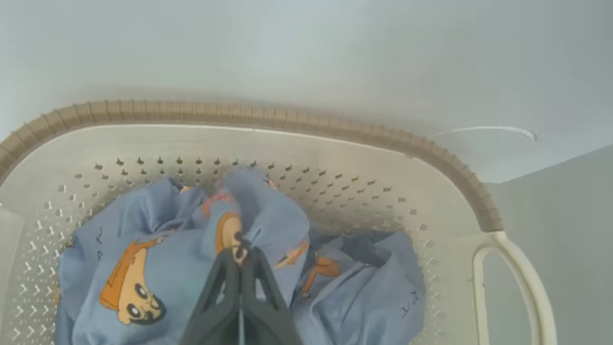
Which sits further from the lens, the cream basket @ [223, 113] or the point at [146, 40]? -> The cream basket @ [223, 113].
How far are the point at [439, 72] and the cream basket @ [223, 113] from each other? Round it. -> Approx. 11cm.
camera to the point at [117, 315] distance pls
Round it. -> Approx. 17cm.
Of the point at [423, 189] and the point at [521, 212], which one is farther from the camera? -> The point at [521, 212].
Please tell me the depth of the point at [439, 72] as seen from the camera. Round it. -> Approx. 18cm.
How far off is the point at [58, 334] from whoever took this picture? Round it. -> Approx. 19cm.
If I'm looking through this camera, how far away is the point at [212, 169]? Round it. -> Approx. 23cm.
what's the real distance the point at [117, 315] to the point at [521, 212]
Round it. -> Approx. 39cm.
